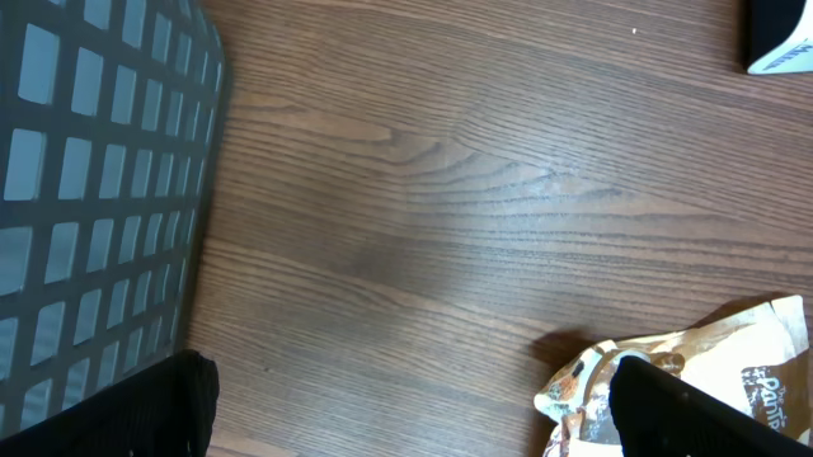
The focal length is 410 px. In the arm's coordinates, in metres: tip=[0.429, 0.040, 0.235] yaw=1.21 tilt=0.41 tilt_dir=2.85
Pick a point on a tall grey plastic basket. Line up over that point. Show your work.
Tall grey plastic basket: pixel (114, 71)
Where the gripper would land: (415, 257)
Offset right in the image ≈ -0.140 m
Offset up in the image ≈ 0.101 m
Image right, in the arm's axes = (cos(yaw), sin(yaw)) = (cos(1.21), sin(1.21)) = (0.353, 0.936)
Image up, in the arm's axes = (-sin(yaw), cos(yaw)) = (-0.936, 0.353)
Move = offset right * image right + offset up * image up = -0.140 * (0.353, 0.936) + 0.101 * (-0.936, 0.353) = (-0.144, -0.095) m
Target = tip + move = (0.429, 0.040) + (-0.144, -0.095) = (0.285, -0.055) m
Length of the move = sqrt((-0.144)^2 + (-0.095)^2) = 0.173 m
Lined up to begin with (within 0.02 m)? 0.173 >= 0.02, so no
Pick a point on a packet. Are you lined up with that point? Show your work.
Packet: pixel (738, 357)
Where the gripper would land: (415, 257)
Offset right in the image ≈ 0.249 m
Offset up in the image ≈ -0.071 m
Image right, in the arm's axes = (cos(yaw), sin(yaw)) = (cos(1.21), sin(1.21)) = (0.353, 0.936)
Image up, in the arm's axes = (-sin(yaw), cos(yaw)) = (-0.936, 0.353)
Move = offset right * image right + offset up * image up = 0.249 * (0.353, 0.936) + (-0.071) * (-0.936, 0.353) = (0.154, 0.208) m
Target = tip + move = (0.429, 0.040) + (0.154, 0.208) = (0.583, 0.248) m
Length of the move = sqrt(0.154^2 + 0.208^2) = 0.259 m
Lined up (within 0.02 m)? 0.259 >= 0.02, so no
